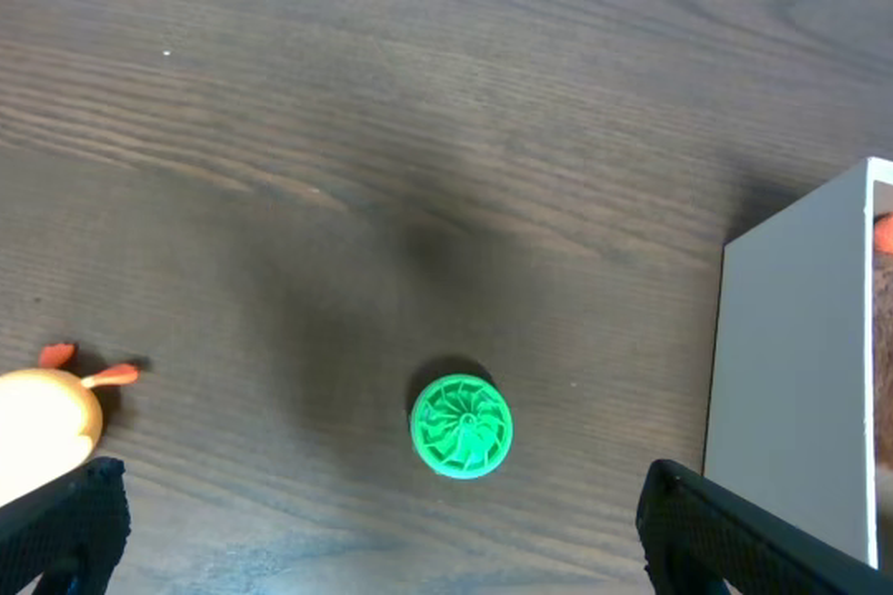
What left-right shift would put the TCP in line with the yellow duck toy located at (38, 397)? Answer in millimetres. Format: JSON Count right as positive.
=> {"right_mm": -160}
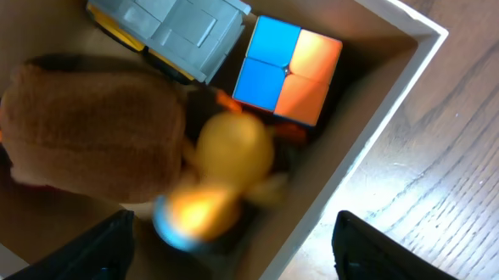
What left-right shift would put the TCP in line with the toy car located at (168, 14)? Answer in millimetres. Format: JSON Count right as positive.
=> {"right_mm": -30}
